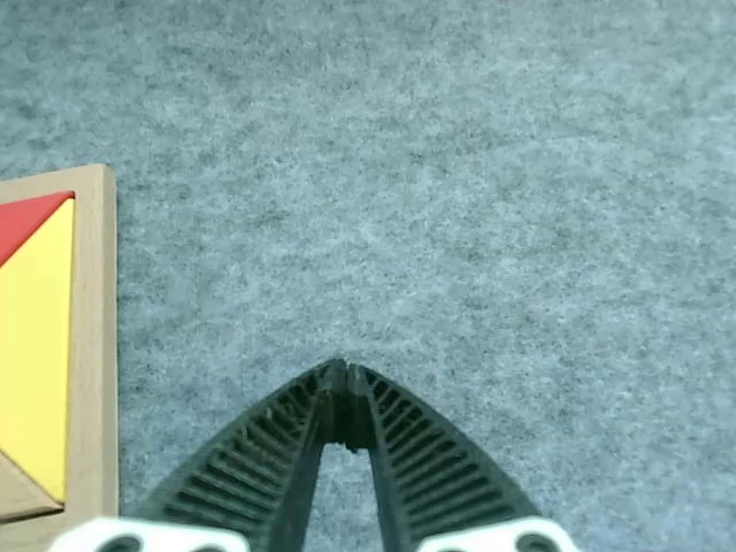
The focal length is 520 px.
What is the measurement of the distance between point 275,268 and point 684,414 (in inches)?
5.07

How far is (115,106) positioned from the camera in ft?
0.65

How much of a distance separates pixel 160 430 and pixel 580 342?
126 millimetres

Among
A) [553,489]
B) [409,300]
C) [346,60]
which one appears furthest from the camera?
[346,60]

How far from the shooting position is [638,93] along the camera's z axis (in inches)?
7.35

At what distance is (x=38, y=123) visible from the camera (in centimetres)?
19.6

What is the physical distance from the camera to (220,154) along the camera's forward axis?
187 mm

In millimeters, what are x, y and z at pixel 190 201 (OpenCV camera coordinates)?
(-66, -26, 180)

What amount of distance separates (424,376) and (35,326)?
0.12 metres

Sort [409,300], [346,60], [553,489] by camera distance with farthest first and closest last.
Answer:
1. [346,60]
2. [409,300]
3. [553,489]

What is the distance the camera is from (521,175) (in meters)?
0.18

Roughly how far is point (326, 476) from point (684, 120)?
0.17 m

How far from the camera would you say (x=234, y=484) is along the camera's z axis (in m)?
0.09

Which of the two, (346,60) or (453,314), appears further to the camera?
(346,60)

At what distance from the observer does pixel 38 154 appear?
191mm

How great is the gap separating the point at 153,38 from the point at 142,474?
16.4 cm

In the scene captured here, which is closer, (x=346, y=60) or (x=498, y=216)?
(x=498, y=216)

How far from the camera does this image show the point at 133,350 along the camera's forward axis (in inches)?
6.37

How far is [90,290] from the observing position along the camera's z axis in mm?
161

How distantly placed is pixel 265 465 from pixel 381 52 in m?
0.16

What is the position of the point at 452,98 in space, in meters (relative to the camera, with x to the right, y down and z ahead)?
(0.026, -0.065, 0.190)

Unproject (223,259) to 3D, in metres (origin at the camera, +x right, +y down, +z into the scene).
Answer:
(-0.052, -0.006, 0.171)
